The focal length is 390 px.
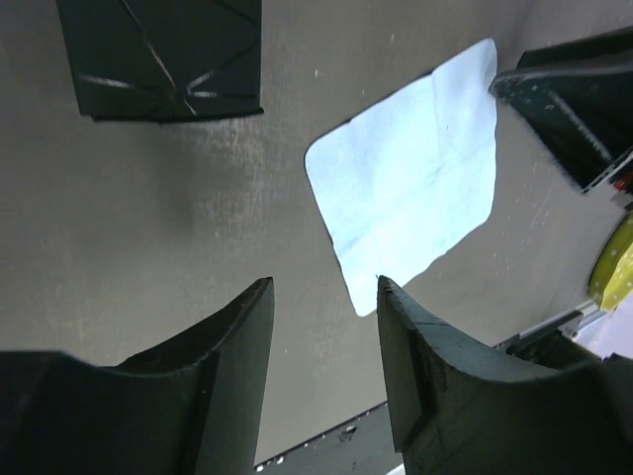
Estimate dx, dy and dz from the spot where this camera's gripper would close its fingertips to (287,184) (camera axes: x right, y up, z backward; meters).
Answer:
(-0.017, 0.044, -0.034)

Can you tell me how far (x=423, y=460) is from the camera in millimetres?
80

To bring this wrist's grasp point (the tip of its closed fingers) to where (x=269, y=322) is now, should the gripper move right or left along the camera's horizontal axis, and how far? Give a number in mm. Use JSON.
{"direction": "left", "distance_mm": 20}

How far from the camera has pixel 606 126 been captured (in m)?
0.179

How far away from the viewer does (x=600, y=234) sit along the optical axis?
0.483 m

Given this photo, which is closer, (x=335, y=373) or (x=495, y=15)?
(x=495, y=15)

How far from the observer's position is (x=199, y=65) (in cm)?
10.7

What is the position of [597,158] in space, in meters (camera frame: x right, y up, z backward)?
(0.135, 0.039, -0.186)

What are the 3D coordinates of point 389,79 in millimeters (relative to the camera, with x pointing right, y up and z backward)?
(33, 78, -189)

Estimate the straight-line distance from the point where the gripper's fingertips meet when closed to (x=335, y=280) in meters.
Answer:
0.085

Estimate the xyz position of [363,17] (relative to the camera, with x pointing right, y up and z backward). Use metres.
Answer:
(0.018, 0.096, -0.167)

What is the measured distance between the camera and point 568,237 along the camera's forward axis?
423mm

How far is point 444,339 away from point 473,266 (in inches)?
10.28

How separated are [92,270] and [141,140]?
0.055 m

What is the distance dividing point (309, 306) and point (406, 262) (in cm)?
8.0

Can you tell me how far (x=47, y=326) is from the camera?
14.9cm

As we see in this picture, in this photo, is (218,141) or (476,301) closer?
(218,141)

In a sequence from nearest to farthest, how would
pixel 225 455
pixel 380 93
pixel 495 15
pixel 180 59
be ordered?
1. pixel 225 455
2. pixel 180 59
3. pixel 380 93
4. pixel 495 15

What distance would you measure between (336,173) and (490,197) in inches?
6.03

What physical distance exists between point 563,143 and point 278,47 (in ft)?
0.505

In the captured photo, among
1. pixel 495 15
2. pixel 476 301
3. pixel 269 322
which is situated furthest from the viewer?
pixel 476 301

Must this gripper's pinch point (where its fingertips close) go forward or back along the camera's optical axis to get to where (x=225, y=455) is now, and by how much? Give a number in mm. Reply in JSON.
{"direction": "back", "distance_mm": 68}

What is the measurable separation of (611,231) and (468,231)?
13.28 inches

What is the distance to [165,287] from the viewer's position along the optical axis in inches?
6.71

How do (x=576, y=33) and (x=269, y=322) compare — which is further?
(x=576, y=33)

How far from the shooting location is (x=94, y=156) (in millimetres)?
132

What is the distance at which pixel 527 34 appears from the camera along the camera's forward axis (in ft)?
0.765
